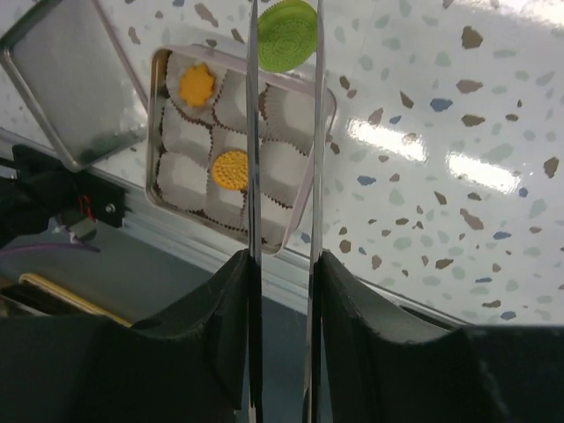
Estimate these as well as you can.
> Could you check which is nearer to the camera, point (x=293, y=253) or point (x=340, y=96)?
point (x=340, y=96)
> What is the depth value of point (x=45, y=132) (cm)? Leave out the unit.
49.0
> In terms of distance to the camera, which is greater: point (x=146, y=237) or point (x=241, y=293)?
point (x=146, y=237)
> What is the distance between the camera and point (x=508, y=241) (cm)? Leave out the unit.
35.4
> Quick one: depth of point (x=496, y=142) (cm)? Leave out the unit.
31.8
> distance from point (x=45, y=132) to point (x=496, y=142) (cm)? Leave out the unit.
57.0
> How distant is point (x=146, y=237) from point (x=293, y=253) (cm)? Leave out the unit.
23.4
